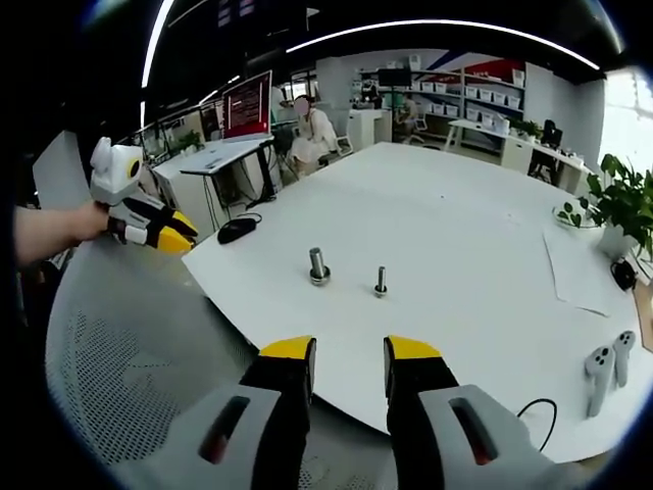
I'd like the distance from the camera to the white table @ <459, 235>.
Answer: ~0.441 m
What's the distance between the white table @ <459, 235> and the thinner bolt @ <381, 282>?
Answer: ~0.255 m
which one closer to camera, the thinner bolt @ <381, 282> or the surface at <293, 204>?
Answer: the thinner bolt @ <381, 282>
Between the thick stud @ <318, 266> and the surface at <459, 192>, which is nearer the lens?
Answer: the thick stud @ <318, 266>
Which sits further from the lens, the surface at <487, 272> or the surface at <184, 138>?
Answer: the surface at <184, 138>
What is the depth value of the surface at <278, 325>?
Answer: ~0.308 m
Is the surface at <332, 91> at less than 9 m from the camera? (Y/N)
Answer: Y
Measure the straight-line distance from the surface at <487, 272> to the surface at <332, 91>.
Answer: ~5.739 m
